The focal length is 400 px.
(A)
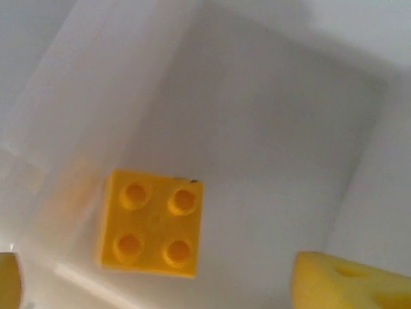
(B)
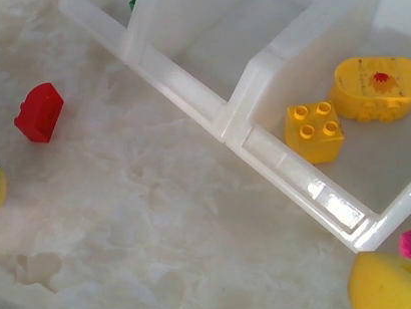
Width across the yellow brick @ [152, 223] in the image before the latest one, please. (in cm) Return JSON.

{"result_cm": 3.5}

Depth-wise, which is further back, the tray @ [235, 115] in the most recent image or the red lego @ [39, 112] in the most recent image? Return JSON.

{"result": "red lego"}

